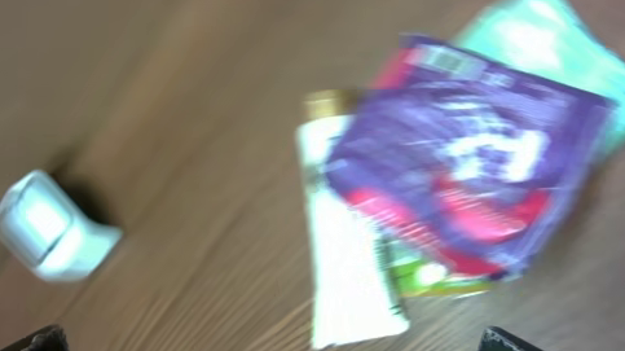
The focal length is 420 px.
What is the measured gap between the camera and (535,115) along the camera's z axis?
0.820 feet

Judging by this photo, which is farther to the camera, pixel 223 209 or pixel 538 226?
pixel 223 209

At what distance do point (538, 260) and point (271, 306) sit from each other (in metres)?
0.237

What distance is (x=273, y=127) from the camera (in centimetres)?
43.0

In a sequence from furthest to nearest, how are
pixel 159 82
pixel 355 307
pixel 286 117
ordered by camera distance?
pixel 159 82
pixel 286 117
pixel 355 307

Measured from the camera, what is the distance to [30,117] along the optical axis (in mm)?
500

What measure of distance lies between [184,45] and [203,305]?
0.304 metres

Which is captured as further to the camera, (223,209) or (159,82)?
(159,82)

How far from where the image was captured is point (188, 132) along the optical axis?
1.584 ft

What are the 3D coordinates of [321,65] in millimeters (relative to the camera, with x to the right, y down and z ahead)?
(7, -105, 411)

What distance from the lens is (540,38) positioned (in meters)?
0.310

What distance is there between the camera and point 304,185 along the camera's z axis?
0.409 m

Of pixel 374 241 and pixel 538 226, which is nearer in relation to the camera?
pixel 538 226

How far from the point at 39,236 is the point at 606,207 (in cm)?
57.4

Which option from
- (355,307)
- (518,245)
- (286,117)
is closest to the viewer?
(518,245)

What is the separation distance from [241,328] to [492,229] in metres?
0.291

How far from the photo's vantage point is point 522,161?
24.2 cm

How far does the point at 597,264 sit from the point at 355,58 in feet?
0.811

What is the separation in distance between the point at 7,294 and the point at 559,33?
0.813 metres

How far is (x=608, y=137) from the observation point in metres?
0.282

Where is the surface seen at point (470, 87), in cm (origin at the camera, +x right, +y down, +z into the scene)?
(9.2, -5.2, 26.1)

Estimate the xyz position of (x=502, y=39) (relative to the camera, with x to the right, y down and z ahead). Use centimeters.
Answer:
(13.8, -9.9, 32.7)

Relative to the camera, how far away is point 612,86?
0.283 meters
